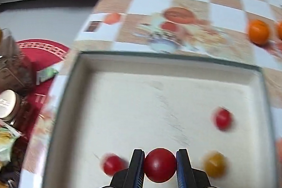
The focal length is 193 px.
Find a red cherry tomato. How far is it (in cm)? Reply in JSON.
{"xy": [159, 164], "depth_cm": 10.9}
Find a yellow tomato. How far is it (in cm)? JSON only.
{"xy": [215, 164], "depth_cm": 15.9}
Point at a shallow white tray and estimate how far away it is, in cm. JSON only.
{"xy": [255, 92], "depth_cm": 20.1}
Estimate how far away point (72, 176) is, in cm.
16.8
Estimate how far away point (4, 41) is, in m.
0.309
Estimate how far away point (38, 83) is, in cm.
43.4
